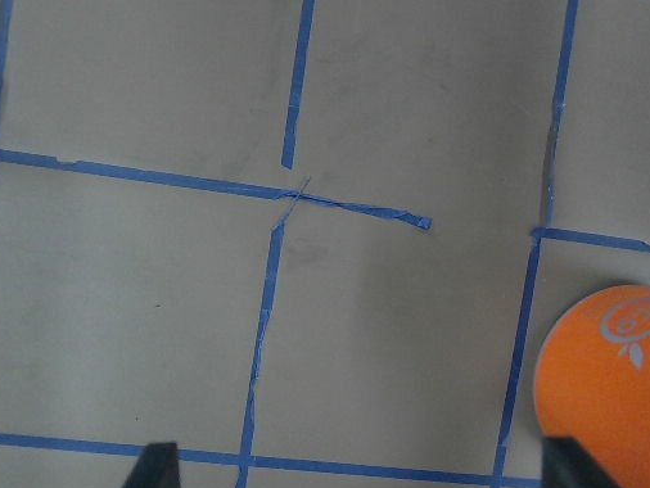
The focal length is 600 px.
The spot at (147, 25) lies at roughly 49.5 cm from the camera.
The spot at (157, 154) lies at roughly 50.4 cm from the camera.
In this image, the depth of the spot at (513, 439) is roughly 56.8 cm.
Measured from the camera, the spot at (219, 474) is 53.2 cm away.
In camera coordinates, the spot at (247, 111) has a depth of 51.2 cm.
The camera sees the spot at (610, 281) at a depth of 57.0 cm.
